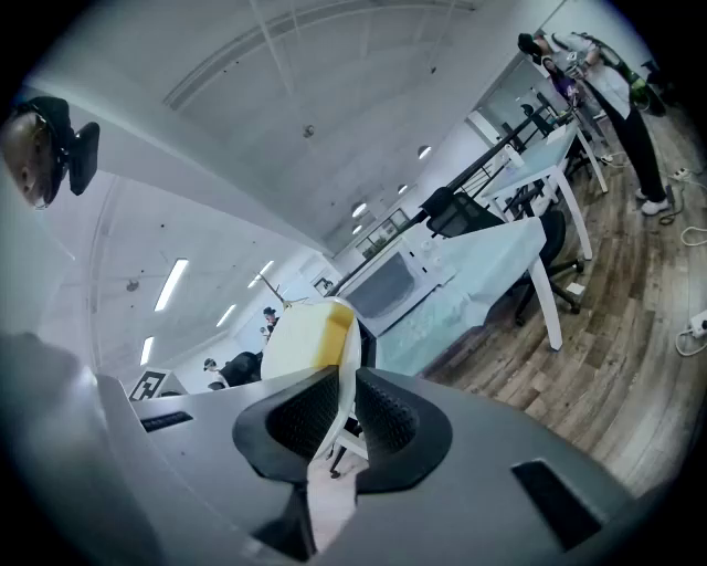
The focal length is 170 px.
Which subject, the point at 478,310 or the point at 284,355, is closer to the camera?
the point at 284,355

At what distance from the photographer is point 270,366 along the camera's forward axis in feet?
0.456

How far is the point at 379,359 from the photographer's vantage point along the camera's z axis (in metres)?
0.528

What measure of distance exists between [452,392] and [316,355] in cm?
8.6

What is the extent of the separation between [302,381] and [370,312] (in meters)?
0.615

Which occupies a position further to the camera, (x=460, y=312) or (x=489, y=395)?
(x=489, y=395)

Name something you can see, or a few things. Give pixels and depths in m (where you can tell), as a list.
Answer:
- white microwave [387, 289]
- table [486, 271]: 0.446 m
- bread [295, 338]: 0.133 m
- plate [348, 356]: 0.110 m

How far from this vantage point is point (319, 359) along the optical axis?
109 mm

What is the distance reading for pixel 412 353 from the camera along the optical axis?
471 millimetres

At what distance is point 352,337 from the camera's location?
0.376ft

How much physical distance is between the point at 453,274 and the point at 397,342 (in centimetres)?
33.2

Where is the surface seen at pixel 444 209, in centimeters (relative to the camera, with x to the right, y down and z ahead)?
(77.3, -60.7, 120.2)

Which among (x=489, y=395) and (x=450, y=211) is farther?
(x=450, y=211)

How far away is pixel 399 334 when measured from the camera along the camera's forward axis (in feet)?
1.884

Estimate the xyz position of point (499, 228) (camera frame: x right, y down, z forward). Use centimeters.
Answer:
(63.7, -23.5, 55.3)

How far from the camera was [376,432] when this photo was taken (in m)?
0.077

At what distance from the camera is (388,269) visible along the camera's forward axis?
63.8 centimetres

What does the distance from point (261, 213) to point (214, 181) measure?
29.85 inches
